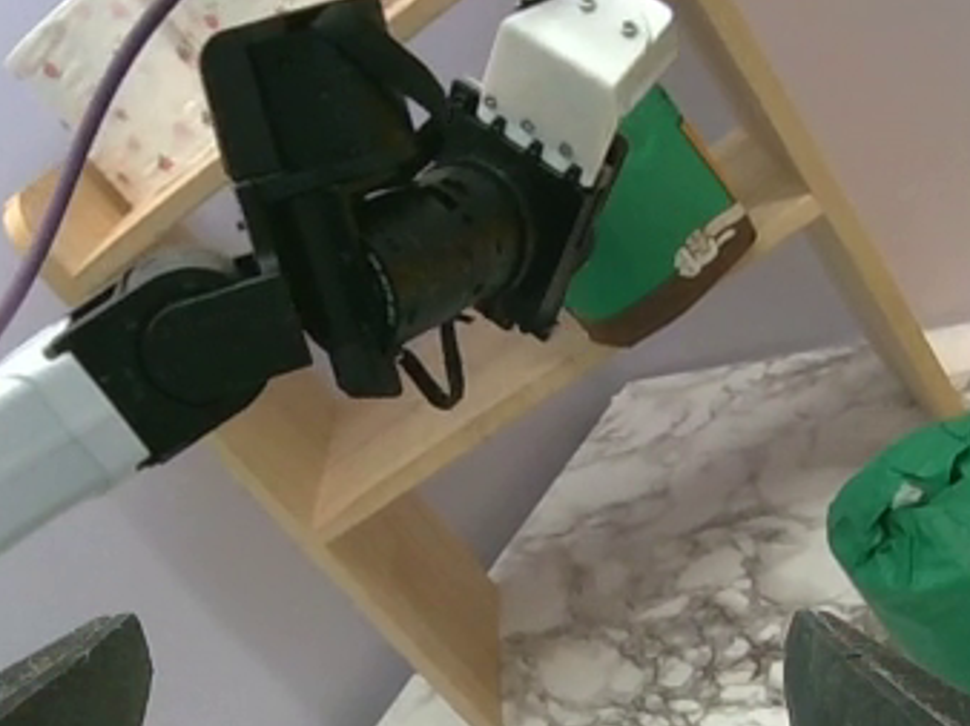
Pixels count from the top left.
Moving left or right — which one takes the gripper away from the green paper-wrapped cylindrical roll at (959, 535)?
Left.
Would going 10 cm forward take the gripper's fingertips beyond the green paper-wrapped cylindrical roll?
Nope.
